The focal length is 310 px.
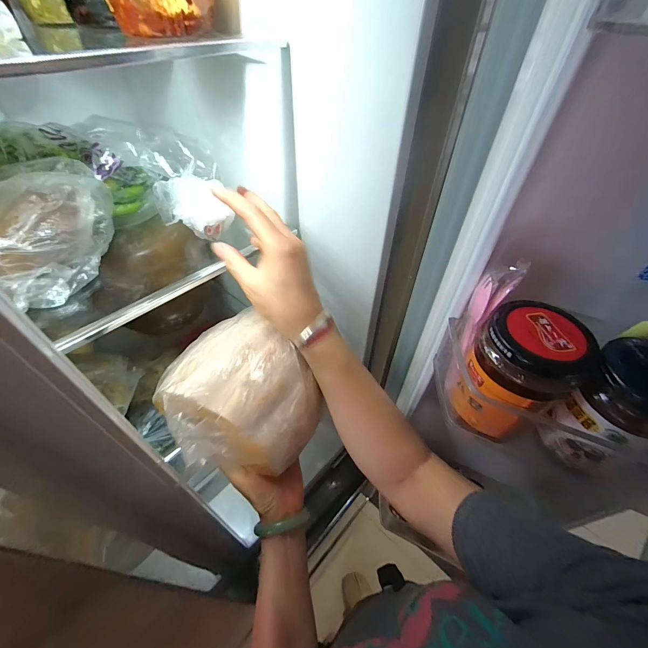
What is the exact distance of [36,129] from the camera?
399 mm

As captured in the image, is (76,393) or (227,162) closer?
(76,393)

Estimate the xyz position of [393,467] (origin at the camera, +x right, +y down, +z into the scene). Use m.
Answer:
(0.075, 0.154, 0.331)

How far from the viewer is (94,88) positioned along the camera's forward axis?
48.6 centimetres

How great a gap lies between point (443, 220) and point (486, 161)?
53mm

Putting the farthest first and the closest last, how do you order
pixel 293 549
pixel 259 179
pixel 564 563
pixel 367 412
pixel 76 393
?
pixel 259 179 → pixel 293 549 → pixel 367 412 → pixel 564 563 → pixel 76 393

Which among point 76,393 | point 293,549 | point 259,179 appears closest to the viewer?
point 76,393

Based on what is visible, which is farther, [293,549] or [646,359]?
[293,549]

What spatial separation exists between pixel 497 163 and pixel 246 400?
268 mm

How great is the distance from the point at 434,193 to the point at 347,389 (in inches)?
7.79

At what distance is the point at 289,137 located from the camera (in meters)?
0.333

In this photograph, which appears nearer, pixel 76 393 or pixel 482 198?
pixel 76 393

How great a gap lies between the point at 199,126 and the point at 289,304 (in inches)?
13.34

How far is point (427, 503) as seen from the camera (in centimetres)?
31.6

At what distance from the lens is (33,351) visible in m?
0.135

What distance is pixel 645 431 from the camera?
7.42 inches

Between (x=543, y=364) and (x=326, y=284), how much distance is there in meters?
0.285

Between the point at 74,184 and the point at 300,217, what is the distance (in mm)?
243

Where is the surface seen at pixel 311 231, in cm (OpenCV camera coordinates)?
(-1.5, -11.9, 39.3)

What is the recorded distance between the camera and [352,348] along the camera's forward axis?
0.493m

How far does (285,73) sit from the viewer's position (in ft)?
0.963

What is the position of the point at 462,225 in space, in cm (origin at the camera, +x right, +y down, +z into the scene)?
(11.9, -8.4, 26.4)

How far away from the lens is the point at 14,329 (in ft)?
0.416
